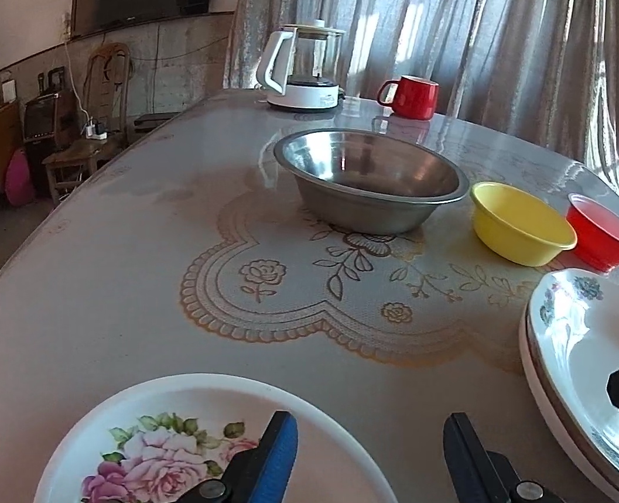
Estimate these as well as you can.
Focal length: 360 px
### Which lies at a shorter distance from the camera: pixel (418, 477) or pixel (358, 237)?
Pixel (418, 477).

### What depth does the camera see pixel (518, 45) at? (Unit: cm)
Approximately 137.6 cm.

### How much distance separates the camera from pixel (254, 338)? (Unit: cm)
Approximately 20.4 cm.

